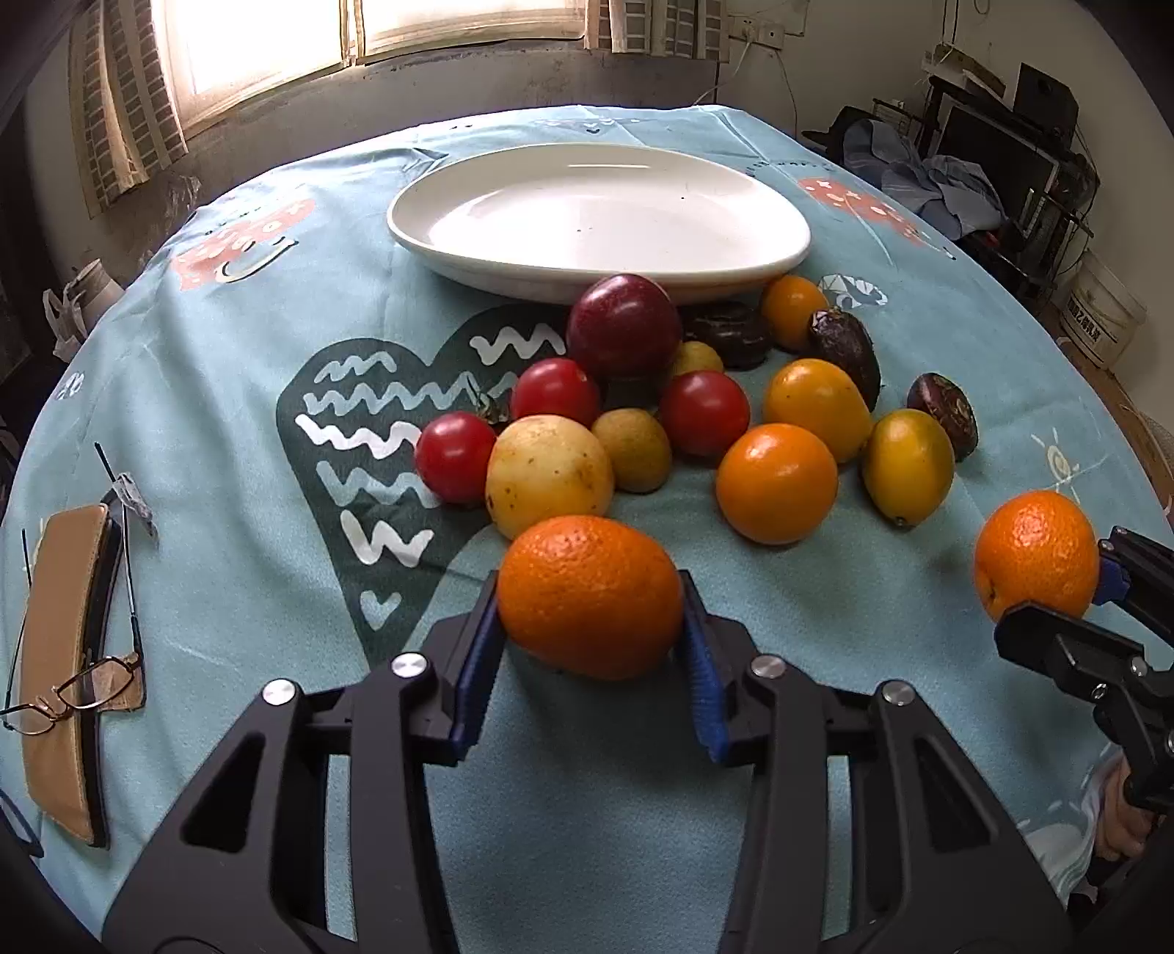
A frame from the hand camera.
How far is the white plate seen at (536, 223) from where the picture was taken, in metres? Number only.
0.258
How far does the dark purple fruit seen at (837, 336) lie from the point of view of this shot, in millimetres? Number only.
159
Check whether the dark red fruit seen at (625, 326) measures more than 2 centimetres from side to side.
yes
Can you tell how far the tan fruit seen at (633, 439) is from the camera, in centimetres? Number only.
14.0
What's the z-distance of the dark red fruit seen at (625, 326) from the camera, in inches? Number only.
5.7
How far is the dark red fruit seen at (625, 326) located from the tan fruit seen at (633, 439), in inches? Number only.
1.5
